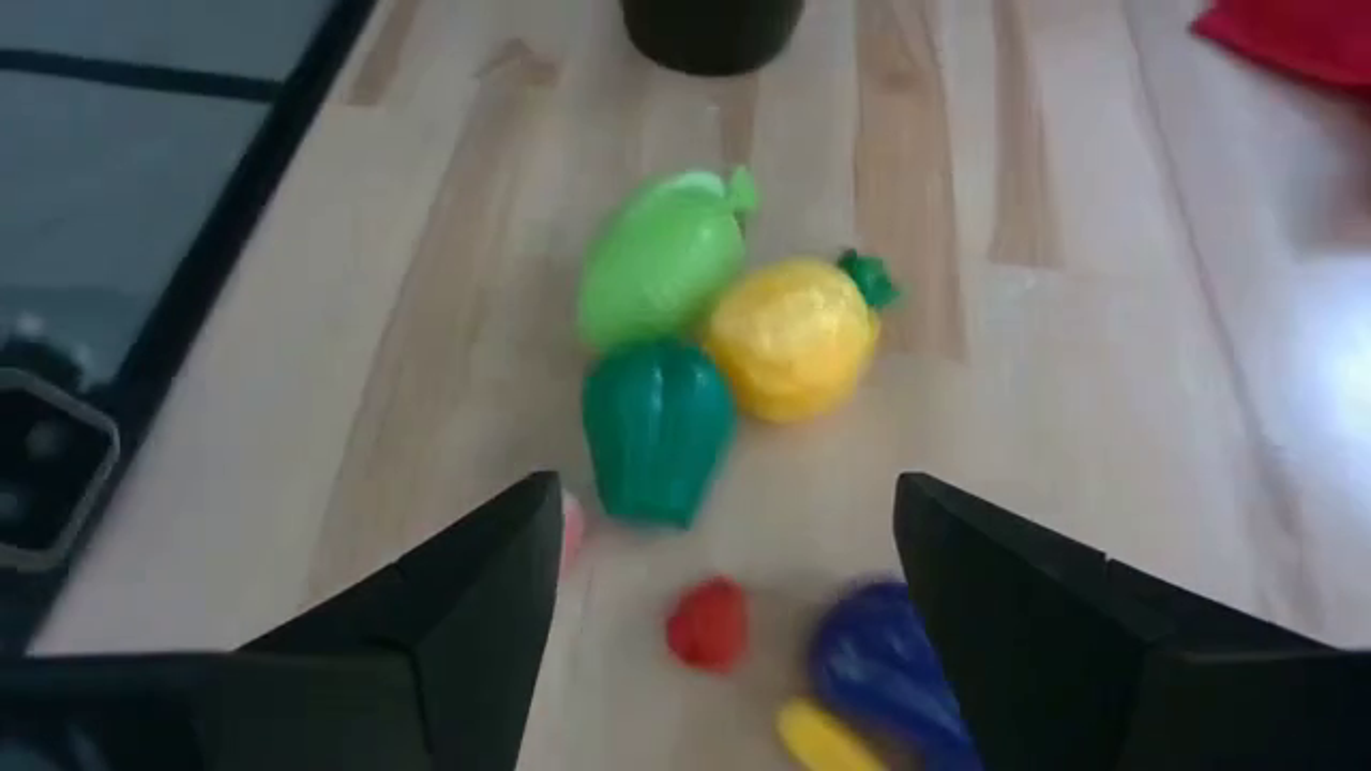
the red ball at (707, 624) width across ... 2.2 centimetres
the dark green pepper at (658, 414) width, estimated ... 4.2 centimetres
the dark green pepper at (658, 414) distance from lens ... 19.2 centimetres
